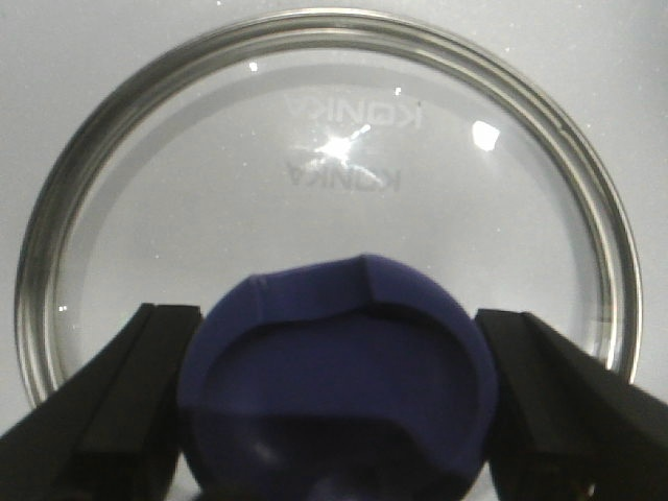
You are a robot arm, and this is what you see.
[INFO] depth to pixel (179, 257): 155 millimetres
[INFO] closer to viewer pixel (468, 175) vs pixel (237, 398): Pixel (237, 398)
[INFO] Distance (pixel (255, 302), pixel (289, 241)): 70 millimetres
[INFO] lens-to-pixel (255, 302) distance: 85 millimetres
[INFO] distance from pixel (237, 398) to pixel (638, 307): 121 millimetres
